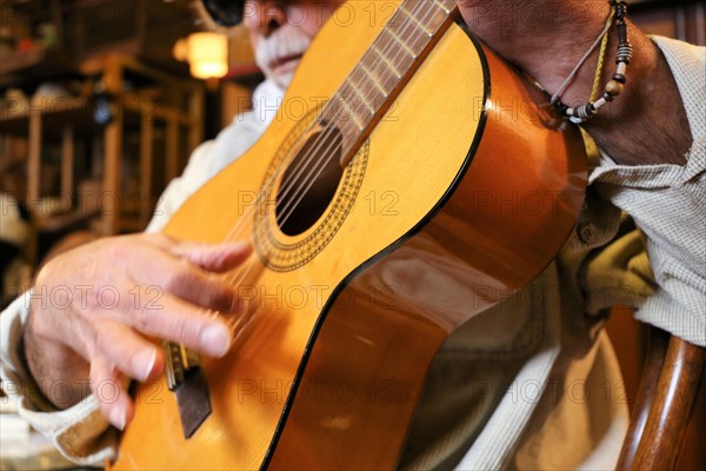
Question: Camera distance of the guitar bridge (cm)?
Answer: 75.0

